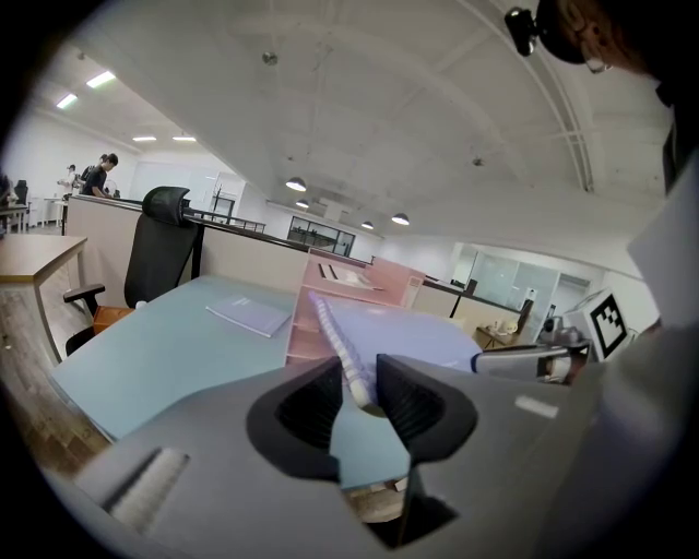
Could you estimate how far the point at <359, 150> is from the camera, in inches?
125.4 inches.
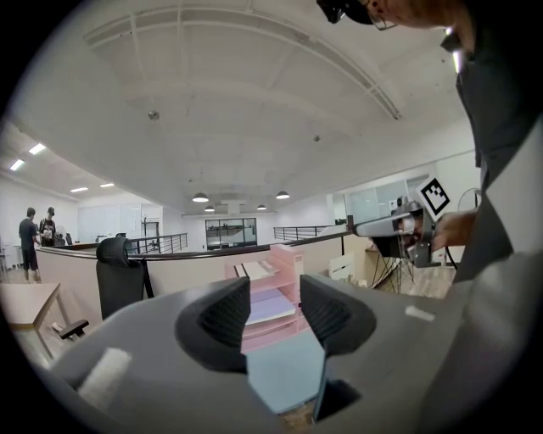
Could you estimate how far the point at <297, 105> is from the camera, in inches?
84.3 inches.
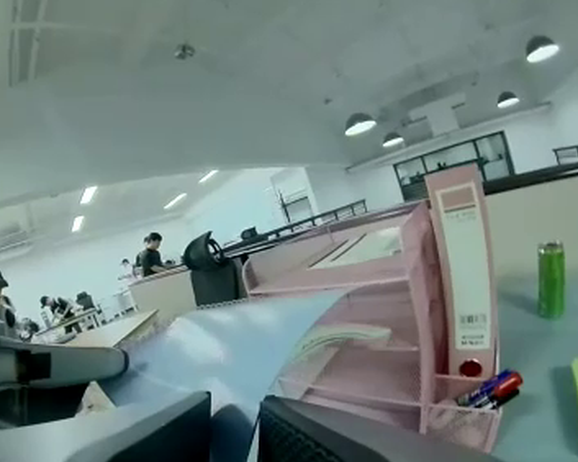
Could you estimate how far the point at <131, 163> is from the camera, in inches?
92.4 inches.
